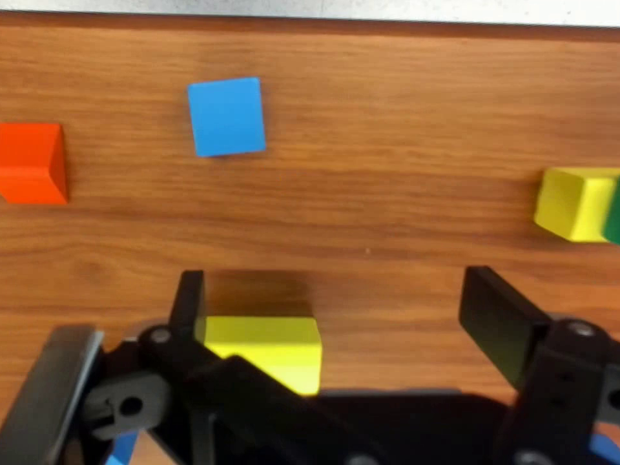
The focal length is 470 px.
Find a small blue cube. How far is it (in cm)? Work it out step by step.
Position in the image: (225, 101)
Edges: (222, 80), (231, 154)
Apparent size = √((231 - 222)² + (154 - 80)²) = 75 px
True size ≈ 3.0 cm
Distance from the camera = focal length × true size / apparent size = 470 × 3.0 / 75 = 18.8 cm
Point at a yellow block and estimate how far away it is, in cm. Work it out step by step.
Position in the image: (578, 189)
Edges: (600, 242), (601, 168)
Apparent size = √((601 - 600)² + (242 - 168)²) = 74 px
True size ≈ 3.2 cm
Distance from the camera = focal length × true size / apparent size = 470 × 3.2 / 74 = 20.3 cm
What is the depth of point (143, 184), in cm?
22.7
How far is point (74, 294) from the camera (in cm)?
24.6
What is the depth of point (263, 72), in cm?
21.0
